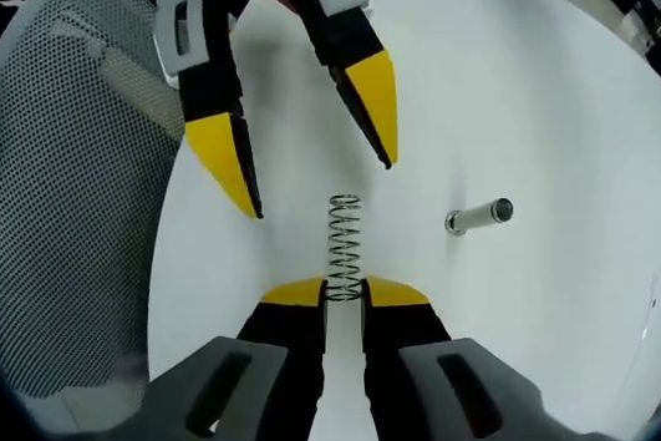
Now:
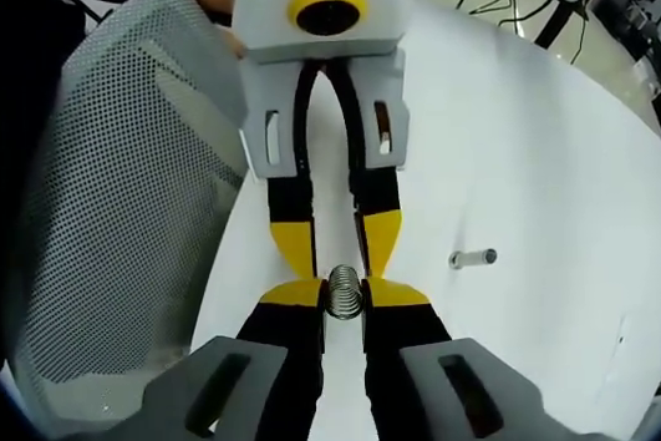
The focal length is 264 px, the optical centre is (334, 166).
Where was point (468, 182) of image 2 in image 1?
[460, 119]
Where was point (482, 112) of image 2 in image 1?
[467, 40]
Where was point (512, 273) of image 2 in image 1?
[530, 233]
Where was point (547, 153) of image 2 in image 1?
[552, 86]
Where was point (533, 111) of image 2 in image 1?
[528, 40]
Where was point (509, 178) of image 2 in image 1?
[512, 113]
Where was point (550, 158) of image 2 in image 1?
[557, 91]
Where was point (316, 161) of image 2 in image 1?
[263, 111]
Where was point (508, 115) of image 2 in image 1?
[499, 43]
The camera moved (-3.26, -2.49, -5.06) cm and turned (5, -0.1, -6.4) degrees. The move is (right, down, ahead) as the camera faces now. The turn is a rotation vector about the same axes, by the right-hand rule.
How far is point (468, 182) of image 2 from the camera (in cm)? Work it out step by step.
In image 1: (460, 119)
Lens distortion: too large to triangulate
Estimated depth ~ 23.5 cm
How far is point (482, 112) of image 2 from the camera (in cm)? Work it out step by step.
In image 1: (467, 40)
Lens distortion: too large to triangulate
Estimated depth ~ 26.8 cm
